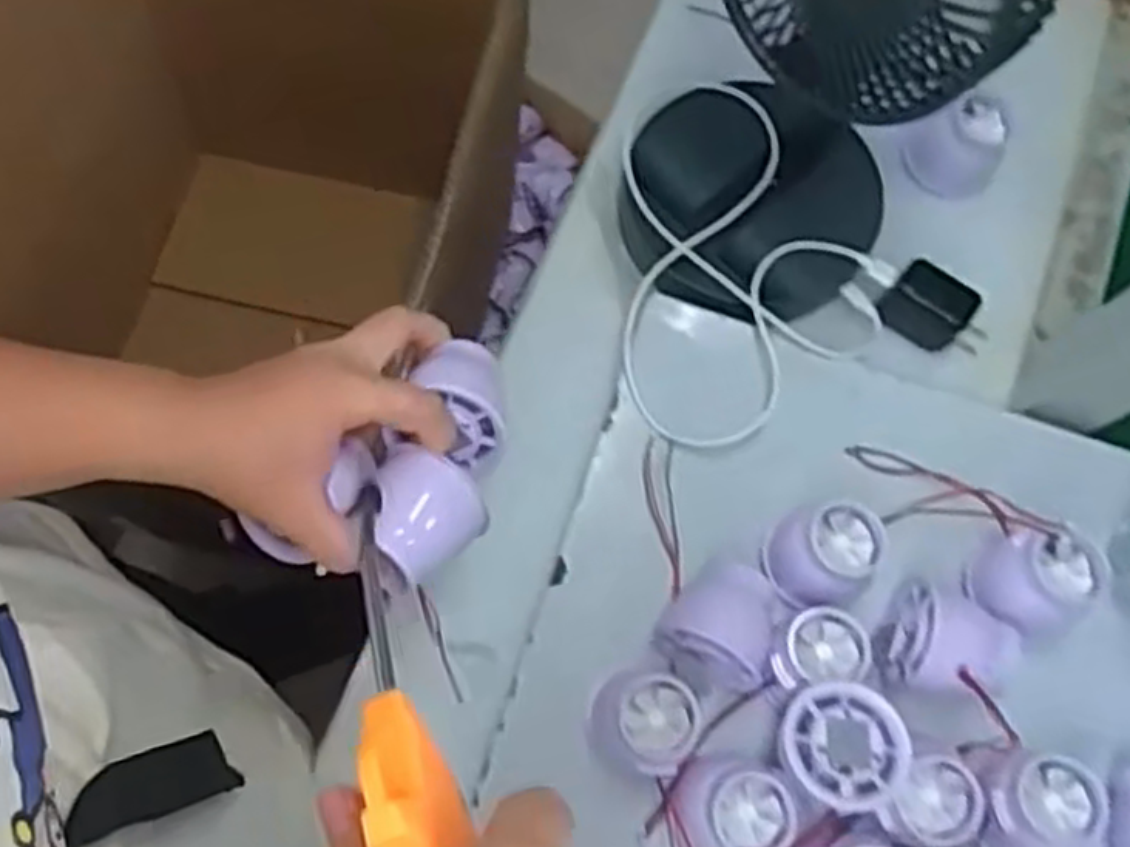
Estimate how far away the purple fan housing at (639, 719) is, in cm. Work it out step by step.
Endpoints: (646, 668), (646, 782)
True size ~ 5.9 cm
Size in pixels = 782 - 668 = 114 px
Focal length ~ 1080 px
Distance = focal length * true size / size in pixels = 1080 * 5.9 / 114 = 55.9 cm
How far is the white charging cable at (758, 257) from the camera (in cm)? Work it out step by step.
Endpoints: (735, 83), (735, 446)
True size ~ 22.6 cm
Size in pixels = 446 - 83 = 363 px
Distance = focal length * true size / size in pixels = 1080 * 22.6 / 363 = 67.2 cm
